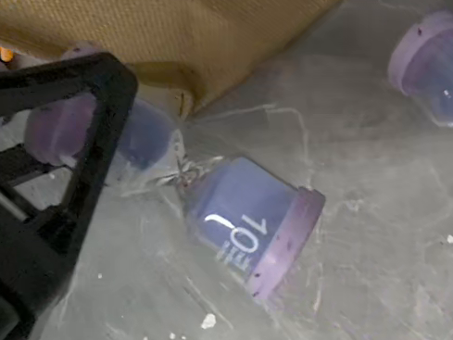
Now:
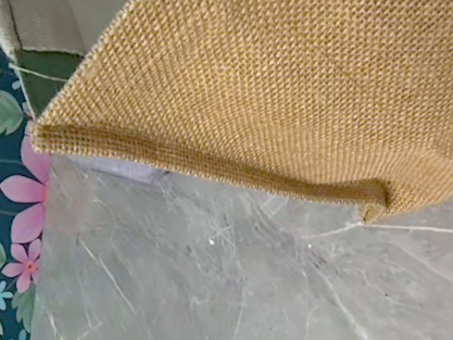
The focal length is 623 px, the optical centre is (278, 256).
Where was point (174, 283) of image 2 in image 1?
hidden
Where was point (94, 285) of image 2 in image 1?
out of view
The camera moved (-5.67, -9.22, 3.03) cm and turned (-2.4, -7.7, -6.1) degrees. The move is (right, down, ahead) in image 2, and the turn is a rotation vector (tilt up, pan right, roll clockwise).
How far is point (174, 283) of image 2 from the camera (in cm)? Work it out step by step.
Match in image 1: hidden, so can't triangulate
Estimated depth ≈ 55.1 cm
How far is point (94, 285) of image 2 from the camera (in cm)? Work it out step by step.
Match in image 1: out of view, so can't triangulate
Estimated depth ≈ 63.8 cm
